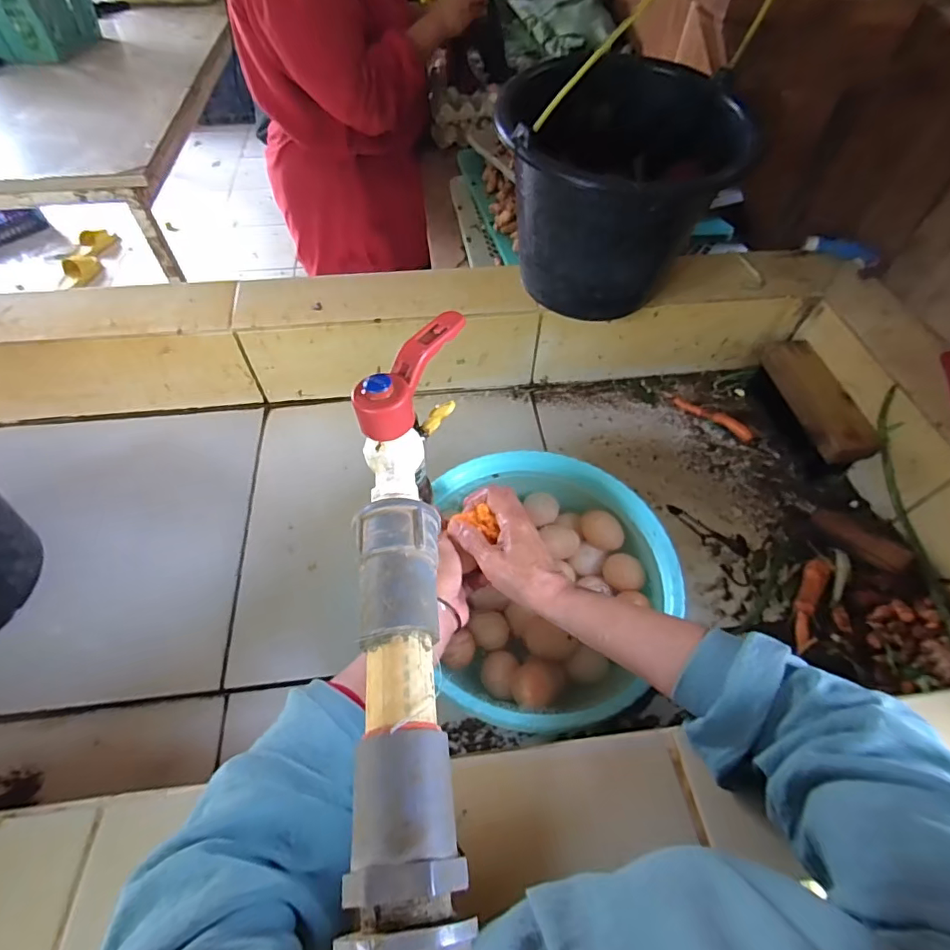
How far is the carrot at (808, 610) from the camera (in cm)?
56.7
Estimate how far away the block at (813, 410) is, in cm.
67.0
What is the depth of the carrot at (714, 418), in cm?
72.8
